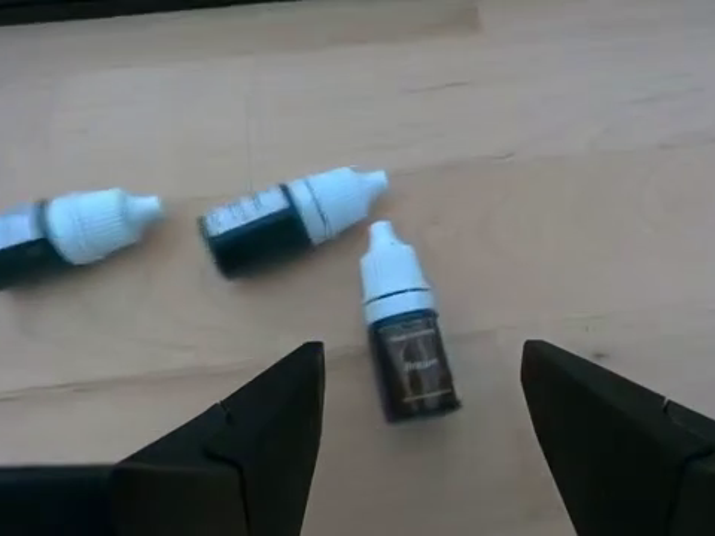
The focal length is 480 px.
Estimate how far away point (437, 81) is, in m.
0.152
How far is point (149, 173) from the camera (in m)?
0.141
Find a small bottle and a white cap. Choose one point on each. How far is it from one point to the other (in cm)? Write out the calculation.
Small bottle: pixel (57, 233), depth ~ 11.9 cm
White cap: pixel (97, 221), depth ~ 12.1 cm
Difference across the image ~ 0.9 cm
Depth difference = 12.1 - 11.9 = 0.2 cm
Straight-line distance = sqrt(difference across the image**2 + depth difference**2) = sqrt(0.9**2 + 0.2**2) = 0.9 cm
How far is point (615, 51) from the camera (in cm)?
15.7
